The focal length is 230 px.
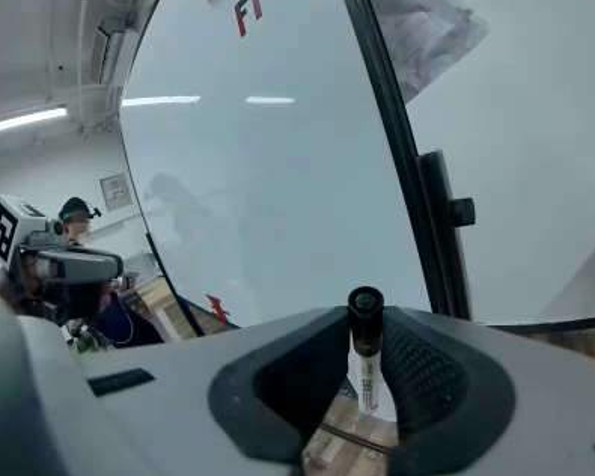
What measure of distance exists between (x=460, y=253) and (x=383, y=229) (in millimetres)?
79

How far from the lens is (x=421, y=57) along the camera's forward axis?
0.480ft

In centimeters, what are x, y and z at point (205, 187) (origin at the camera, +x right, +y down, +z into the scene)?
(-18.4, -9.4, 45.0)

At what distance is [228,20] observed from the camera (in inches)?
9.76

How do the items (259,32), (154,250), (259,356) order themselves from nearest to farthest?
(259,356) < (259,32) < (154,250)

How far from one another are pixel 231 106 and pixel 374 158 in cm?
23.6

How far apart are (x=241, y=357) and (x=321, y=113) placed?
0.716 feet

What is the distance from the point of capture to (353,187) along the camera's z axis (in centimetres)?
22.2

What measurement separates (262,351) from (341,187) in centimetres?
18.9

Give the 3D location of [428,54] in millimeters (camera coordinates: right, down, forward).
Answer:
(110, -166, 141)

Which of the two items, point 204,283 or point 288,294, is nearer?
point 288,294

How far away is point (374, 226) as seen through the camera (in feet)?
0.74

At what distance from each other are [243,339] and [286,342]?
16mm

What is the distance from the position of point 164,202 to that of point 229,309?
1.230 ft

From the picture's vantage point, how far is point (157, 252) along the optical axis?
1.09m

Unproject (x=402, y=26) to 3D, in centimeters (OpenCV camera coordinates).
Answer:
(8.5, -19.4, 13.9)

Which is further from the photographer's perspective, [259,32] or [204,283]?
[204,283]

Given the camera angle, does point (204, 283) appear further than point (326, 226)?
Yes

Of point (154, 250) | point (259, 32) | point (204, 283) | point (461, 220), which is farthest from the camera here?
point (154, 250)

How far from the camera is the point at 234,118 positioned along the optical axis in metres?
0.31

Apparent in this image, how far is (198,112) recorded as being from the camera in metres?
0.38

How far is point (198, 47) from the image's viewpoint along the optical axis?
0.32 m

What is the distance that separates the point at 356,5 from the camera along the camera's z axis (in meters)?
0.14
